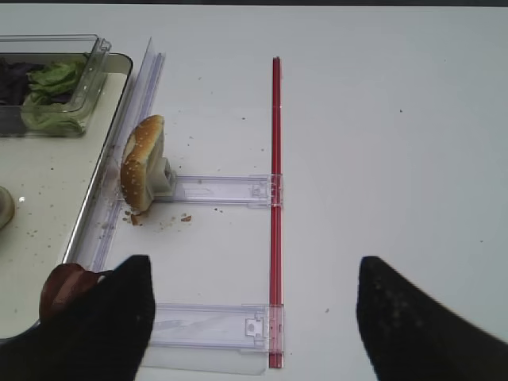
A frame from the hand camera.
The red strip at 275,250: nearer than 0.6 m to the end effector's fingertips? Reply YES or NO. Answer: YES
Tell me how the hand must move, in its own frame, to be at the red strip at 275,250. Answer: right by 0.021 m, down by 0.126 m, forward by 0.220 m
